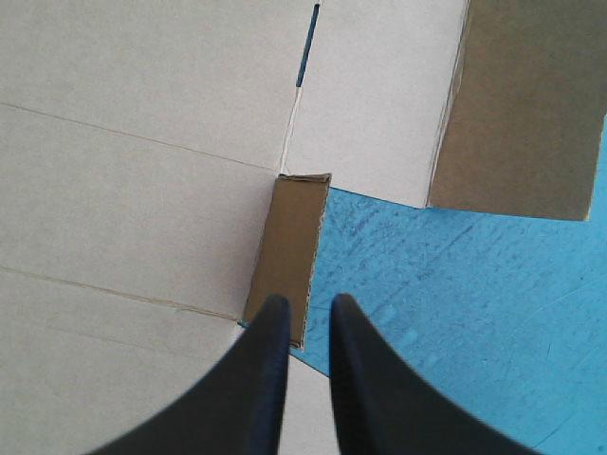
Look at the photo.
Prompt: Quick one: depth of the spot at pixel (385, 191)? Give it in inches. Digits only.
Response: 12.8

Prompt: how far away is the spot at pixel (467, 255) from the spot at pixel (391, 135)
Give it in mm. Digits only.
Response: 100

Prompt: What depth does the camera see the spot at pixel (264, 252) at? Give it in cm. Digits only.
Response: 30.0

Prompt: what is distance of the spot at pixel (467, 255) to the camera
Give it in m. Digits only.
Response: 0.331

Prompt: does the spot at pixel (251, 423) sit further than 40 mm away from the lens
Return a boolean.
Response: true

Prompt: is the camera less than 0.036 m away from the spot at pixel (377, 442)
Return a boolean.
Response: false

